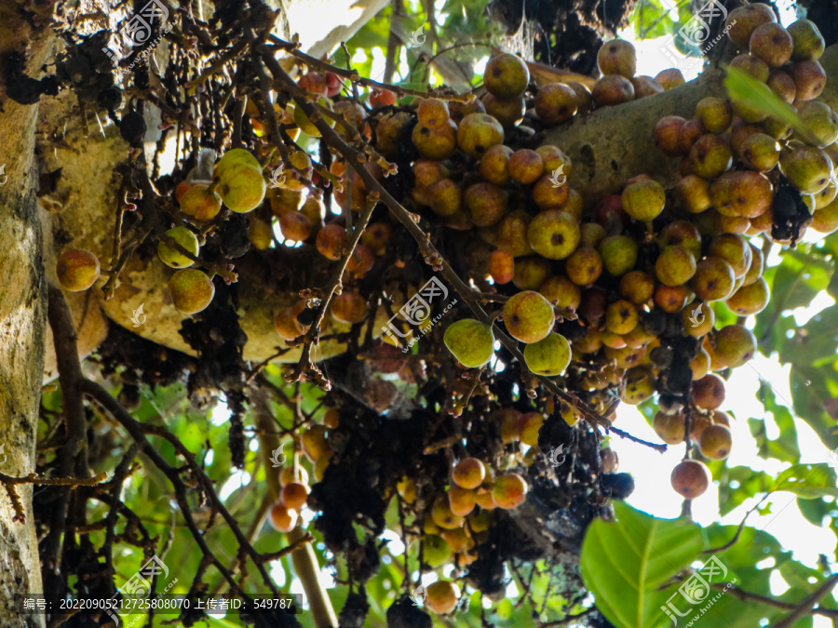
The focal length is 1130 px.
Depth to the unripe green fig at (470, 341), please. 732 mm
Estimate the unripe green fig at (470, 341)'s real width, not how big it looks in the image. 30 mm
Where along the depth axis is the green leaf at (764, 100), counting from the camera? 577 mm
